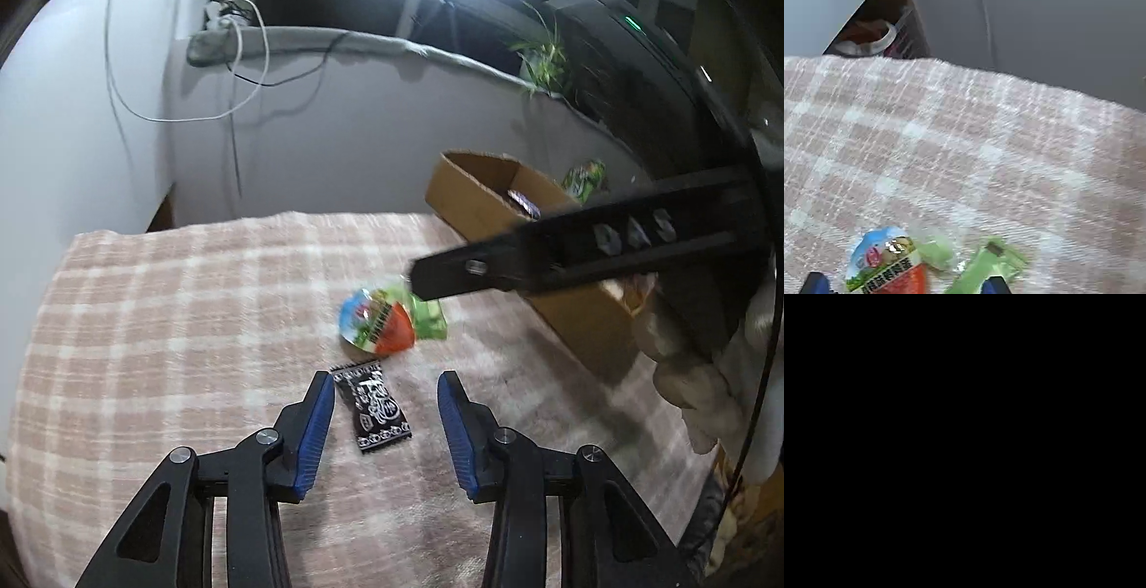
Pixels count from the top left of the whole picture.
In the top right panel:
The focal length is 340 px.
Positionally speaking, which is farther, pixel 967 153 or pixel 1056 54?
pixel 1056 54

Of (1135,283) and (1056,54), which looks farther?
(1056,54)

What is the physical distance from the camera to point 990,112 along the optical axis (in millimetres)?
200

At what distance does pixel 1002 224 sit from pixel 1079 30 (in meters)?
0.523

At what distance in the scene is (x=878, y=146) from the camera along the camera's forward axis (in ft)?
0.647

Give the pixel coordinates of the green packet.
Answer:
[977,286]

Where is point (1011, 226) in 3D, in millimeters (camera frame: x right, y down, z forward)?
(24, 38, 163)

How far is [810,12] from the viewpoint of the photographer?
15.89 inches

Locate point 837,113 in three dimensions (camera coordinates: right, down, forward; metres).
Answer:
(-0.085, -0.024, 0.217)

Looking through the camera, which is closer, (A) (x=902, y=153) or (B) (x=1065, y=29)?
(A) (x=902, y=153)

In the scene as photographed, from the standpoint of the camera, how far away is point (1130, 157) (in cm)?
17.5

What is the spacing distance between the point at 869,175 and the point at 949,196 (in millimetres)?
49

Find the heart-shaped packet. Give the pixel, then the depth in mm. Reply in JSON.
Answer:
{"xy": [892, 269], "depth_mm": 142}

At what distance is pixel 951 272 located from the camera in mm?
155

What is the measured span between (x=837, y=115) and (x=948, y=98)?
7.6 cm

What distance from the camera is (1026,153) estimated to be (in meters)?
0.183

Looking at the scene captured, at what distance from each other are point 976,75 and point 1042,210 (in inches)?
3.85

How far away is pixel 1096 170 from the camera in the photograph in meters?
0.173

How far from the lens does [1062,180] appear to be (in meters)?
0.173
